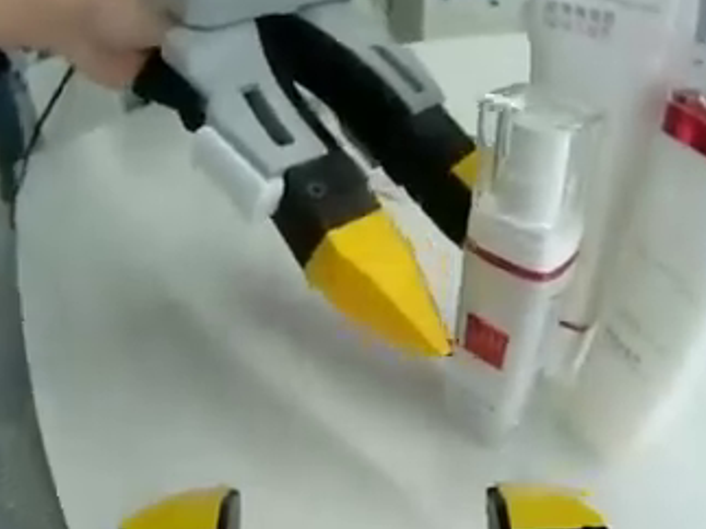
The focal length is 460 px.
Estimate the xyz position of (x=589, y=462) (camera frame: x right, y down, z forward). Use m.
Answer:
(0.090, 0.075, 0.149)

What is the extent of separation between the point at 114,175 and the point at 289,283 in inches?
10.20

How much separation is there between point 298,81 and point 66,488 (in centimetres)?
19.2

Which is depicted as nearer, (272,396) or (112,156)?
(272,396)

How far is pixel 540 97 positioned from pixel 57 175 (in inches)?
19.03

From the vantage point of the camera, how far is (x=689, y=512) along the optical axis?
0.122 metres

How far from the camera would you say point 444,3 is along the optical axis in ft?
8.287

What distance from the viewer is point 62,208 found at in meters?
0.351

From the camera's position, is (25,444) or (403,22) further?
(403,22)

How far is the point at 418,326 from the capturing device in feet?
0.413

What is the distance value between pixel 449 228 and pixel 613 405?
87mm

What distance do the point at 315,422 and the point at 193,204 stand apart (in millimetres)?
214

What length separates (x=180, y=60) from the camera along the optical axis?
0.430 feet

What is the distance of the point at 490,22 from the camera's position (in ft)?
7.711

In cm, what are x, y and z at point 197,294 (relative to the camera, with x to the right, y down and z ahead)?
(-8.5, 1.6, 24.4)

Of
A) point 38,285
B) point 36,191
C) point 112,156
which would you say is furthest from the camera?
point 112,156

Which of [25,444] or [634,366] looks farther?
[25,444]

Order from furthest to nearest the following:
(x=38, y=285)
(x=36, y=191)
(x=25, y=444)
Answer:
(x=36, y=191), (x=38, y=285), (x=25, y=444)

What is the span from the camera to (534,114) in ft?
0.328

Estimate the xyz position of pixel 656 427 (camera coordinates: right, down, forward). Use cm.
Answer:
(10.6, 5.6, 12.9)

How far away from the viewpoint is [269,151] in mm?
129

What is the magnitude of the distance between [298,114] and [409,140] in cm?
4.4

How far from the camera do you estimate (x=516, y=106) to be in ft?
0.338
